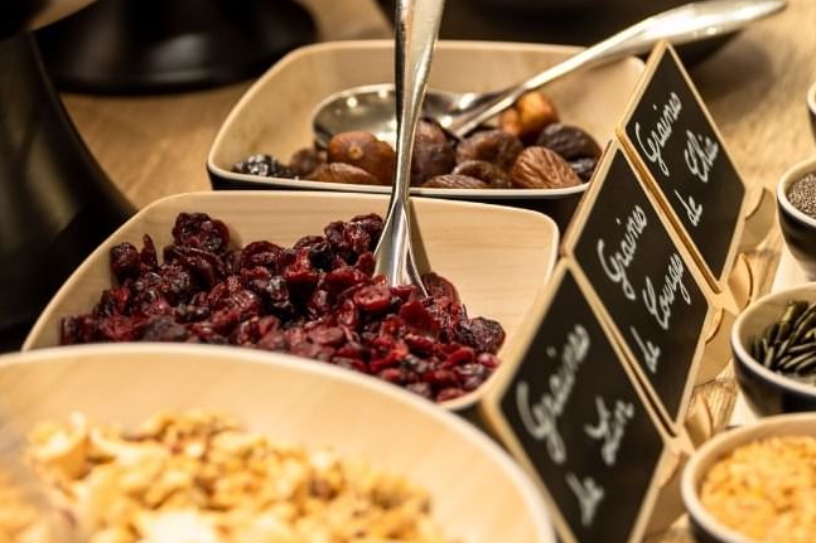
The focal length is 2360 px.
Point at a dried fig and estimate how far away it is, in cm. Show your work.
Location: (342, 174)
Opposite edges: (309, 173), (376, 178)
Size in the image = √((376 - 309)² + (178 - 173)²) = 67 px
Actual size ≈ 2.8 cm
Distance from the camera = focal length · actual size / size in the image = 2360 · 2.8 / 67 = 98.6 cm
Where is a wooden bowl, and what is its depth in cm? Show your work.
Location: (450, 241)
Opposite edges: (99, 248), (553, 256)
Size in the image = √((553 - 99)² + (256 - 248)²) = 454 px
Actual size ≈ 17.7 cm
Distance from the camera = focal length · actual size / size in the image = 2360 · 17.7 / 454 = 92.0 cm
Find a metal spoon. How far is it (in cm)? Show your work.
Location: (491, 103)
Opposite edges: (317, 134), (786, 1)
Size in the image = √((786 - 317)² + (134 - 1)²) = 487 px
Actual size ≈ 22.6 cm
Distance from the camera = focal length · actual size / size in the image = 2360 · 22.6 / 487 = 109.5 cm
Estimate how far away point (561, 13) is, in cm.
113.6
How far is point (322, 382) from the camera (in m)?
0.79
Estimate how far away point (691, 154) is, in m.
0.96
